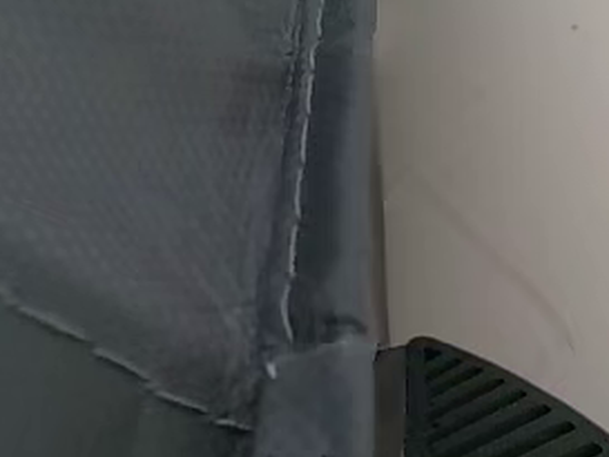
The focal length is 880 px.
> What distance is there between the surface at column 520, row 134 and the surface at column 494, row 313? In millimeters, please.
39
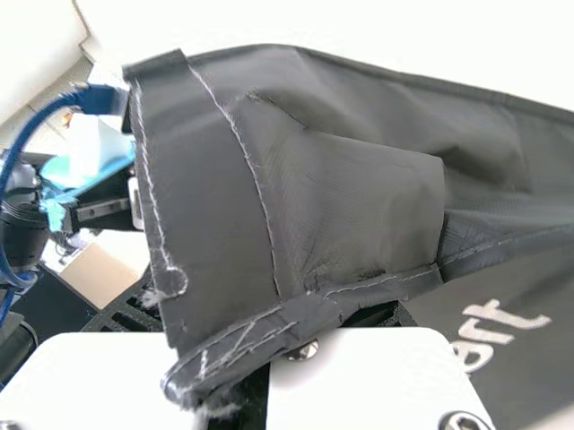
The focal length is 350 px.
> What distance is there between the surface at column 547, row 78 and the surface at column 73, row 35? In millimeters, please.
1933
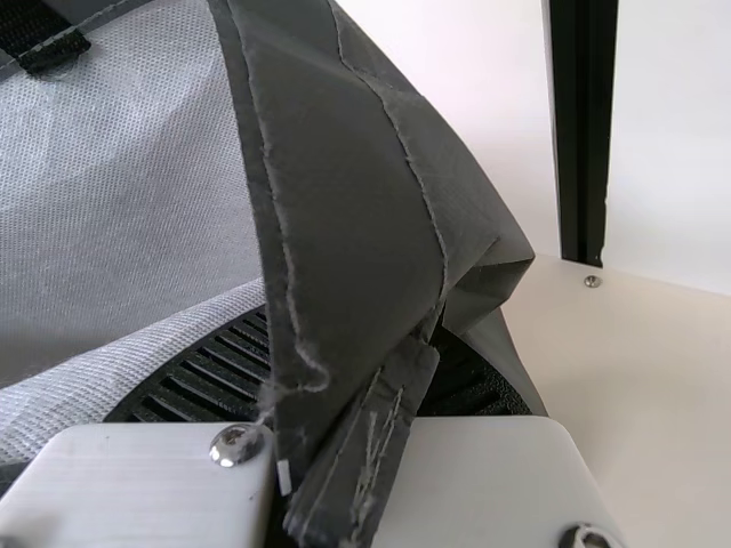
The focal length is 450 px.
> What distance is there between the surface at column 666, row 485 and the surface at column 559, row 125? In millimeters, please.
274
